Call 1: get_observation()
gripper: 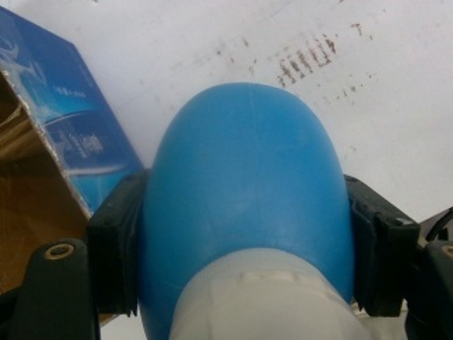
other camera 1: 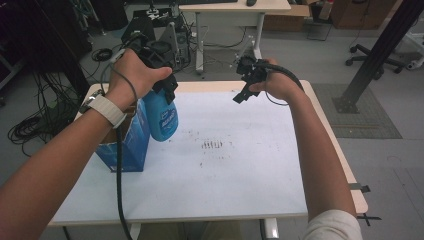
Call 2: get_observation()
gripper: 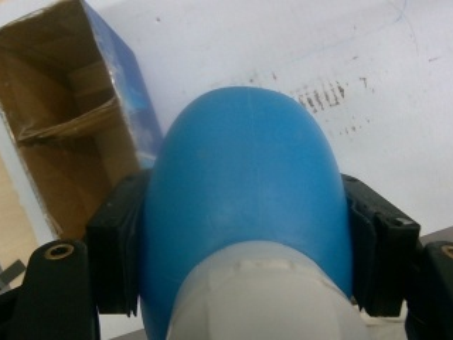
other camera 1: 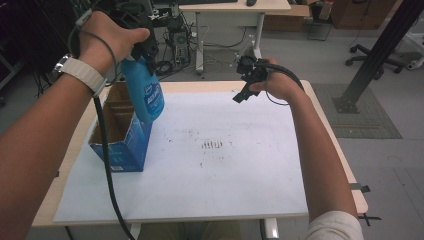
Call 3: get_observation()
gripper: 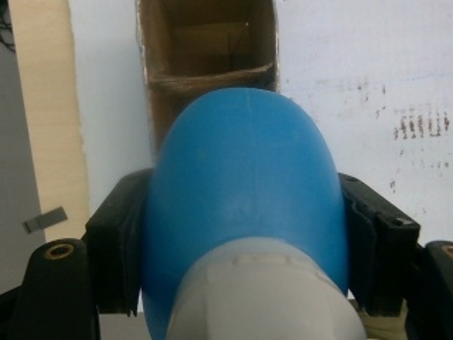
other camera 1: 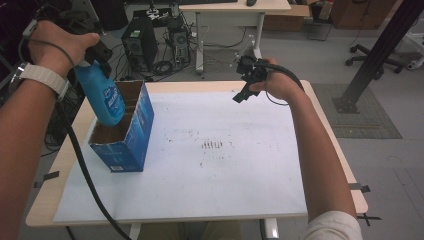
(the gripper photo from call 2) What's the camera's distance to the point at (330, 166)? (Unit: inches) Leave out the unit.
3.5
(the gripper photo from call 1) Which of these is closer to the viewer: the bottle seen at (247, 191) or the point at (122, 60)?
bottle seen at (247, 191)
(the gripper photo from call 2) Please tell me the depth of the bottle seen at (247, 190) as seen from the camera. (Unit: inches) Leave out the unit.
2.9
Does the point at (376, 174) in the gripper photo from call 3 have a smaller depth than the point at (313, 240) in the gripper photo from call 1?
No.
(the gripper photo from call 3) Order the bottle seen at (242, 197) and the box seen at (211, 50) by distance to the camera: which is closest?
bottle
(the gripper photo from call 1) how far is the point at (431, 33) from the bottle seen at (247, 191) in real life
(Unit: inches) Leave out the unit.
15.3
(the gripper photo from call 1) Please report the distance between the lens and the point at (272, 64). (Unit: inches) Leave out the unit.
13.9
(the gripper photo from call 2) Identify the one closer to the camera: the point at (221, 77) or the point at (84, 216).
point at (84, 216)
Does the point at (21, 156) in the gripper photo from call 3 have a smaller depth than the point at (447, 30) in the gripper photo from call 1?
No.
